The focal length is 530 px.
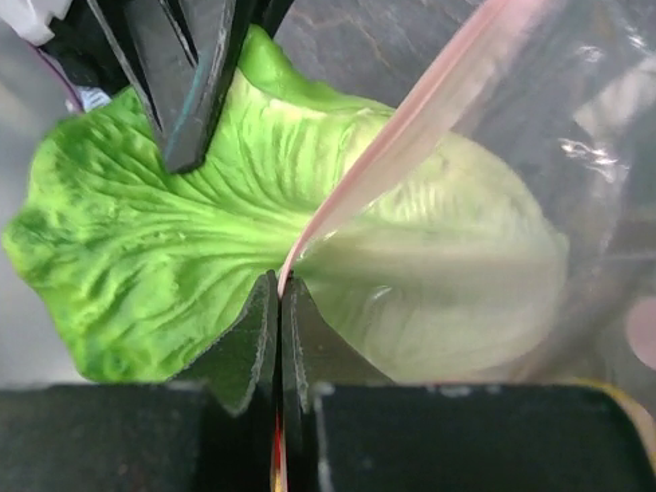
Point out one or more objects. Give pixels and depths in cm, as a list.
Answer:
- lettuce (171, 229): 16.4 cm

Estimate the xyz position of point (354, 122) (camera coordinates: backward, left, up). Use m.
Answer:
(-0.162, -0.008, 0.038)

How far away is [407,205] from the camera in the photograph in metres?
0.163

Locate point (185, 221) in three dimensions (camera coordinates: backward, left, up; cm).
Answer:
(-16.5, 4.5, 0.8)

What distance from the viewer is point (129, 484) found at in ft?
0.101

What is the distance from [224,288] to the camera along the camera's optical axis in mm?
161

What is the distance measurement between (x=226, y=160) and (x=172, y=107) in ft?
0.087

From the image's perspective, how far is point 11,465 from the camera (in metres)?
0.031

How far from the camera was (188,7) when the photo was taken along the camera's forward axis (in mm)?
170

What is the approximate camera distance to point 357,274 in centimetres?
16.3

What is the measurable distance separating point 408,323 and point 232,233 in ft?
0.209

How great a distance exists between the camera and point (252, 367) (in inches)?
3.39

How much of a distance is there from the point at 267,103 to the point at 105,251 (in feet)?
0.231

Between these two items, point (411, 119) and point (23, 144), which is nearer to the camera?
point (411, 119)

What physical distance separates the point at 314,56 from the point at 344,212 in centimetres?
41.2

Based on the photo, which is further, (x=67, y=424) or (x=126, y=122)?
(x=126, y=122)

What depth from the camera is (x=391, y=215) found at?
0.161m

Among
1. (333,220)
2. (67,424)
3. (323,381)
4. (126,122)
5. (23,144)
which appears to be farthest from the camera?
(23,144)
